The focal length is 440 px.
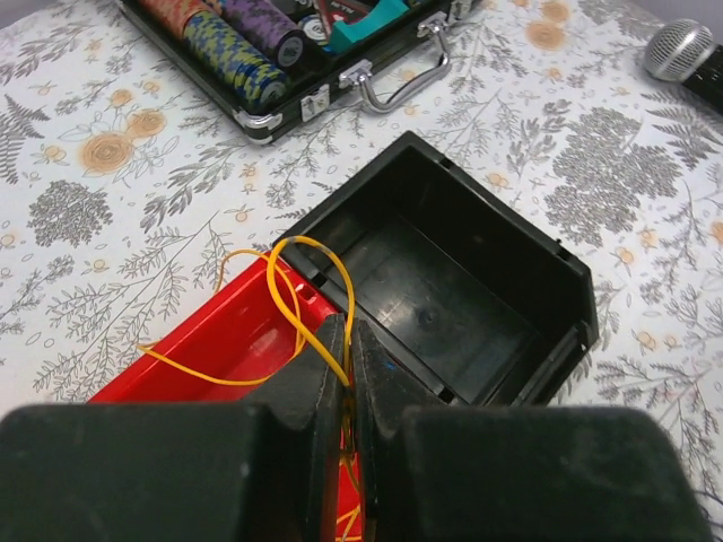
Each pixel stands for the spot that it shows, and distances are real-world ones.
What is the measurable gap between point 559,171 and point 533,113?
2.51 inches

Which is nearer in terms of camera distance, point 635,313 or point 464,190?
point 464,190

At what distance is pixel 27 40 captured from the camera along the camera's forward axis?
398 mm

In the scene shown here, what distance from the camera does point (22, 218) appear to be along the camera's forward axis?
330mm

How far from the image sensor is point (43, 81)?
38.1 cm

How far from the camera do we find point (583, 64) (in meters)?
0.430

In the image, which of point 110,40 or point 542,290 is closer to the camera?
point 542,290

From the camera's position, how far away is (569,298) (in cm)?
27.1

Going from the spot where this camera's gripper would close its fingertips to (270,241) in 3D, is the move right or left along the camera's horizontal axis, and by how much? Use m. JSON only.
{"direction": "left", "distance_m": 0.061}

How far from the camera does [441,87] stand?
406 millimetres

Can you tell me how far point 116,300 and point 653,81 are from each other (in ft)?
1.697

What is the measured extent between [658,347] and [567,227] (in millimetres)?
110

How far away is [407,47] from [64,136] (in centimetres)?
30.6

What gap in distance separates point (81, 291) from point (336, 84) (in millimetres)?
251

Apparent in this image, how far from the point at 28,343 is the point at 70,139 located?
171 millimetres

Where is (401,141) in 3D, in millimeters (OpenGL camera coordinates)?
(31, 84, -280)

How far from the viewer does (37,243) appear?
1.060 ft

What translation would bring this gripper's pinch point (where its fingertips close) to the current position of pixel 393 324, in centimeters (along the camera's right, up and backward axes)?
(3.0, -1.7, -16.4)

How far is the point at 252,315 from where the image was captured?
253 millimetres

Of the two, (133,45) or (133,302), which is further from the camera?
(133,45)

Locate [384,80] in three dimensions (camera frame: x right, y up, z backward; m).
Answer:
(0.029, 0.178, -0.404)

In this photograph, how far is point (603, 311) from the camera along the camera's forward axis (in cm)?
33.0

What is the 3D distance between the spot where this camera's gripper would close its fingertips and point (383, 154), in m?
0.158

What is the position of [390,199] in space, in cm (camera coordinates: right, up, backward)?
(2.7, 5.4, -31.8)

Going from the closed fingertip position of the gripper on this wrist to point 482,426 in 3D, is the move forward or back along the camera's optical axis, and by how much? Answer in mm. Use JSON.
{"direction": "back", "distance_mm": 116}

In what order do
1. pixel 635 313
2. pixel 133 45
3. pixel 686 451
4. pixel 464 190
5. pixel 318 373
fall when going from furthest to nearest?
pixel 133 45
pixel 635 313
pixel 464 190
pixel 318 373
pixel 686 451

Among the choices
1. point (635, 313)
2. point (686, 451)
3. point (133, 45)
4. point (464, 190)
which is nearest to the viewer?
point (686, 451)
